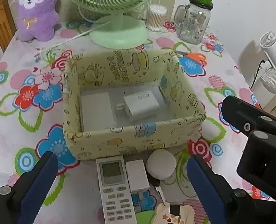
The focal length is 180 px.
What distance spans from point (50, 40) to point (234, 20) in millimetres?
709

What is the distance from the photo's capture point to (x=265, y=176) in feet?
0.185

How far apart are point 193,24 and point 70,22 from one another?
0.387 m

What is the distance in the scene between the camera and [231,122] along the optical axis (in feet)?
0.366

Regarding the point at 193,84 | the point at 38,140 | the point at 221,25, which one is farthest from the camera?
the point at 221,25

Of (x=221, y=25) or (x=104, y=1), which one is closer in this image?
(x=104, y=1)

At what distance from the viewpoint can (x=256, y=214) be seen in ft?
0.191

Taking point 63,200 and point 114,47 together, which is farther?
point 114,47

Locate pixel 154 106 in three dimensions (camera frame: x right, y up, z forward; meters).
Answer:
(0.029, 0.009, 0.320)

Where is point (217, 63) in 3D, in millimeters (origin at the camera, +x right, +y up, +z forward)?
(235, 138, 478)

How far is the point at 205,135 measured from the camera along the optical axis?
342mm

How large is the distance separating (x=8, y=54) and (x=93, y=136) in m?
0.421

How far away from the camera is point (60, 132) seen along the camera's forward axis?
1.001 feet

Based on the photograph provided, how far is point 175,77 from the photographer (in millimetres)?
309

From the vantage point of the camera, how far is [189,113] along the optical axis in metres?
0.282

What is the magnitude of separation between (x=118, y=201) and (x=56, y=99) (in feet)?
0.771

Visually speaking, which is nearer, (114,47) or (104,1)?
(104,1)

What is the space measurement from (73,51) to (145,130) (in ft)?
1.072

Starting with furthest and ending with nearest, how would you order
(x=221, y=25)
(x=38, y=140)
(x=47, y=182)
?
1. (x=221, y=25)
2. (x=38, y=140)
3. (x=47, y=182)

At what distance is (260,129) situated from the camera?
0.079 meters

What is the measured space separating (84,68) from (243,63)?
0.891 m

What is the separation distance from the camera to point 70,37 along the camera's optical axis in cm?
46.6

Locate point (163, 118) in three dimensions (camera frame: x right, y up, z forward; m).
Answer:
(0.048, -0.013, 0.342)
